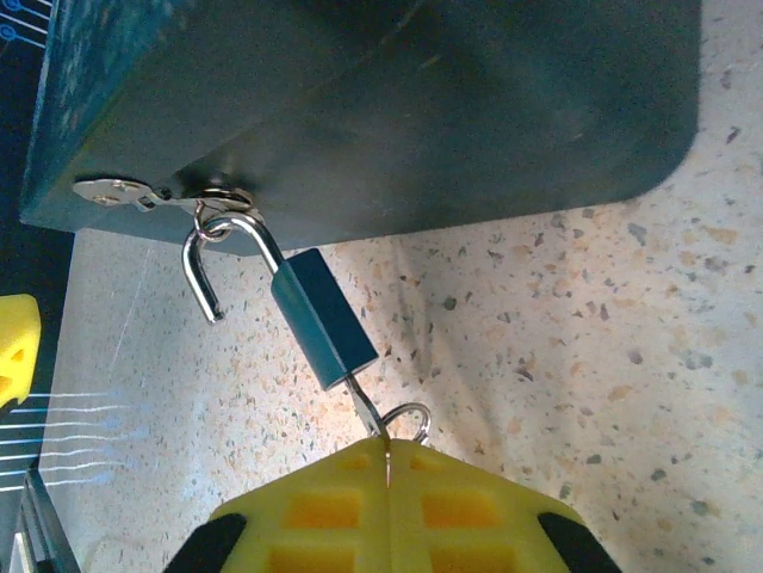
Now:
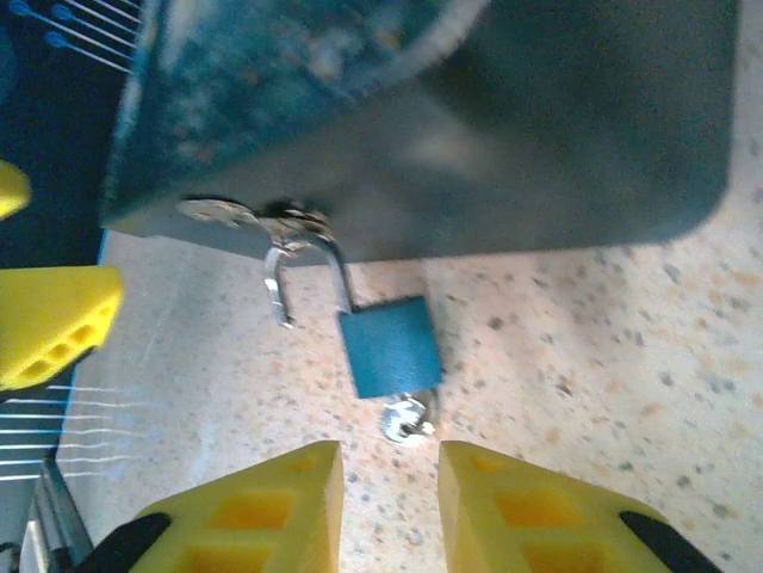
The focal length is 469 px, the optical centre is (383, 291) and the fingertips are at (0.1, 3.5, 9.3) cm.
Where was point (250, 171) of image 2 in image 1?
[121, 136]
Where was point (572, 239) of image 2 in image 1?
[523, 201]
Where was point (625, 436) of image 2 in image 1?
[592, 424]
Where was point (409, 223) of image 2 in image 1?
[339, 192]
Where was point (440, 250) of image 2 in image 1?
[386, 224]
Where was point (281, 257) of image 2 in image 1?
[200, 241]
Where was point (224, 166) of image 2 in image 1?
[85, 130]
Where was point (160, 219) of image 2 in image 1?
[76, 208]
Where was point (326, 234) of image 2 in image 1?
[251, 214]
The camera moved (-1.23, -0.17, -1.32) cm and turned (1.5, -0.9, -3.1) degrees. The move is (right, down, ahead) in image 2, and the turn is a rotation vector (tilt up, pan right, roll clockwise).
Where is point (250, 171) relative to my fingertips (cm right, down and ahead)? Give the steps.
Same point in image 1: (121, 136)
Lens distortion: small
Without the rotation = (121, 136) rotated by (-1.5, 0.9, 3.1) degrees = (141, 137)
Parallax in x = 141 - 250 = -109 px
Pixels from centre = 141 - 383 = -242 px
Depth = (focal length × move right - pixels from centre × move ahead) / parallax = (469 × (-1.23) - (-242) × (-1.32)) / (-109) = (-576.87 - 319.44) / (-109) = -896.31 / (-109) = 8.2 cm
Right of the camera = (x - centre x) × depth / focal length = (250 - 383) × 8.2 / 469 = -2.3 cm
Down from the camera = (y - centre y) × depth / focal length = (171 - 291) × 8.2 / 469 = -2.1 cm
Offset = (right, down, depth) - fingertips = (-2.3, -2.1, 8.2) - (0.1, 3.5, 9.3) = (-2.4, -5.6, -1.1) cm
Between the fingers? no
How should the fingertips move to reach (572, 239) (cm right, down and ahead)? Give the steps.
Same point in image 1: (523, 201)
Lens distortion: small
Without the rotation = (523, 201) rotated by (-1.5, 0.9, 3.1) degrees = (535, 221)
Parallax in x = 535 - 572 = -37 px
Pixels from centre = 535 - 383 = 152 px
Depth = (focal length × move right - pixels from centre × move ahead) / parallax = (469 × (-1.23) - 152 × (-1.32)) / (-37) = (-576.87 - (-200.64)) / (-37) = -376.23 / (-37) = 10.2 cm
Right of the camera = (x - centre x) × depth / focal length = (572 - 383) × 10.2 / 469 = 4.1 cm
Down from the camera = (y - centre y) × depth / focal length = (239 - 291) × 10.2 / 469 = -1.1 cm
Offset = (right, down, depth) - fingertips = (4.1, -1.1, 10.2) - (0.1, 3.5, 9.3) = (4.0, -4.6, 0.9) cm
Between the fingers? no
